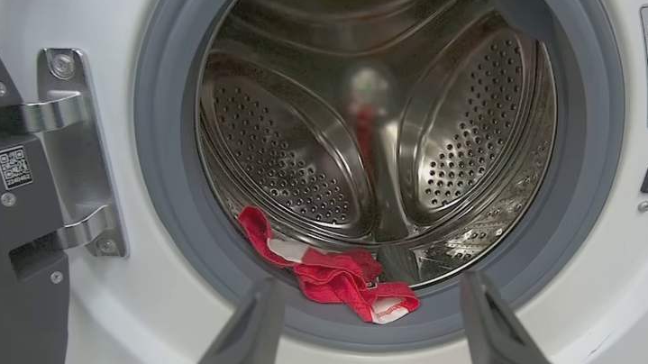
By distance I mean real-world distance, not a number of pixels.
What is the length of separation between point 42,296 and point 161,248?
0.242 ft

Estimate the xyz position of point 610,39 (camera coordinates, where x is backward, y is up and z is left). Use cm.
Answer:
(-25.0, 8.7, -17.3)

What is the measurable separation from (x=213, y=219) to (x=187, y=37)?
4.91 inches

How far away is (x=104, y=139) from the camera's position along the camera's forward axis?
0.958ft

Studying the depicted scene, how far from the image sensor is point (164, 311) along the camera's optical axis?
339 mm

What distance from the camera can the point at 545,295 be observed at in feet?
1.064

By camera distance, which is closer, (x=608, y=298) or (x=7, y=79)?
(x=7, y=79)

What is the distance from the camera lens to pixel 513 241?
1.085ft

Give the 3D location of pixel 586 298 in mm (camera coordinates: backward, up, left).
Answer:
(-321, -93, -208)

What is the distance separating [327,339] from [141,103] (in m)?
0.214

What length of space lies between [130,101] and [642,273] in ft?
1.245

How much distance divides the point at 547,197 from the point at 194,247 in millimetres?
257

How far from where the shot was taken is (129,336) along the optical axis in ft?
1.100

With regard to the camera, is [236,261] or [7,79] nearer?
[7,79]

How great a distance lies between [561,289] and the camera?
1.052 ft

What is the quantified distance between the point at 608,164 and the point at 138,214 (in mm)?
320

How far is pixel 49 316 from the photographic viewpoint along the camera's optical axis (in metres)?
0.274

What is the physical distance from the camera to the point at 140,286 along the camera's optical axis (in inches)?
13.06

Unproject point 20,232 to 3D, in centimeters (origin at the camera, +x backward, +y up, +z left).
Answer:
(-25.1, -2.8, 16.0)

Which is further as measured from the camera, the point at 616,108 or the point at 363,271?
the point at 363,271

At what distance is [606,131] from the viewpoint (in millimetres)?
270
